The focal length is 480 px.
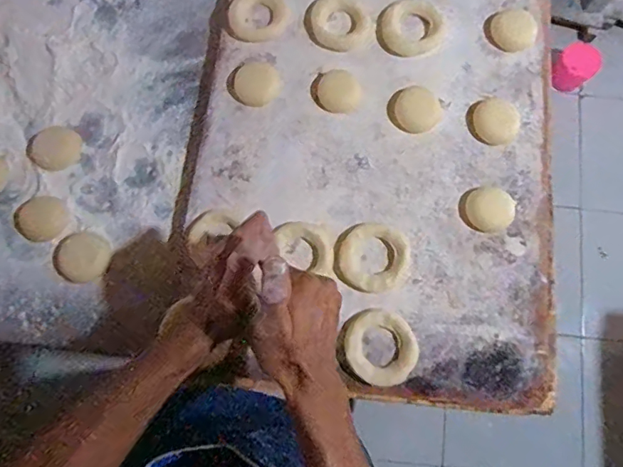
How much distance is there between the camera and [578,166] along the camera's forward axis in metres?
1.489

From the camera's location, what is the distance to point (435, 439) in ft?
4.651

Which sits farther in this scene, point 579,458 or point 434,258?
point 579,458

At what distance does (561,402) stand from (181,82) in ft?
4.542

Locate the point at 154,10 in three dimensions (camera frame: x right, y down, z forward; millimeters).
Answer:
(-214, -306, 642)

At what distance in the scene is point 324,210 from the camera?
549mm

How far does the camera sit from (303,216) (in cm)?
54.6

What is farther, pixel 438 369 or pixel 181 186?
pixel 181 186

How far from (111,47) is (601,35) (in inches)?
62.71

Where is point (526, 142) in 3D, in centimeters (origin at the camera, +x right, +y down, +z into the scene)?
(25.9, -10.9, 55.6)

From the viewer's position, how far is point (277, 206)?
0.547 metres

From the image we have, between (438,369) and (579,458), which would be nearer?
(438,369)

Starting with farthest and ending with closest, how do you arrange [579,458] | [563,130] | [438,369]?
[563,130]
[579,458]
[438,369]

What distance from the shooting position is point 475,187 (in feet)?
1.798

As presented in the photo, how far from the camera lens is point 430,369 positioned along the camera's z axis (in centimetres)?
51.7

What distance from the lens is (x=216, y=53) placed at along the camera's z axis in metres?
0.603

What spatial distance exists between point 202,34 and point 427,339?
47.7cm

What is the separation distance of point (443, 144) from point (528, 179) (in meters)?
0.107

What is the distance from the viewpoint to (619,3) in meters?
1.468

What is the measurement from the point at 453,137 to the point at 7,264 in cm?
55.4

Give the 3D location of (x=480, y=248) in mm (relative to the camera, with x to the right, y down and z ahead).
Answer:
(193, 17, 538)

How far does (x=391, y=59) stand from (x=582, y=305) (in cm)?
115.6

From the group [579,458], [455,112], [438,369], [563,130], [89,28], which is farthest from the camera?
[563,130]
